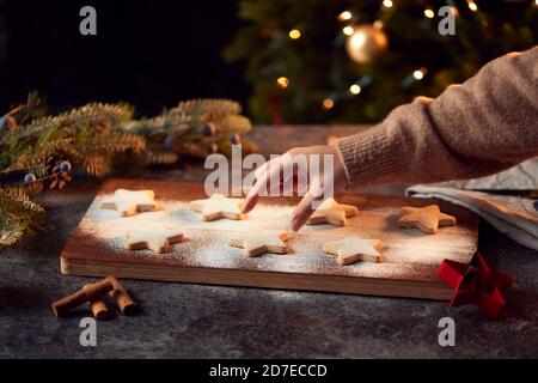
Length of the star-shaped cookie at x=261, y=242? Use a full sentence.

Physically, the star-shaped cookie at x=261, y=242 is about 7 centimeters in length.

Can you tell whether the cinnamon stick at x=81, y=297 is broader than 3 centimeters? Return a boolean.

False

how big is the wooden cutting board at x=269, y=268 lengthwise
Use a full sentence.

At its longest, the wooden cutting board at x=269, y=268 measures roughly 47 centimeters.

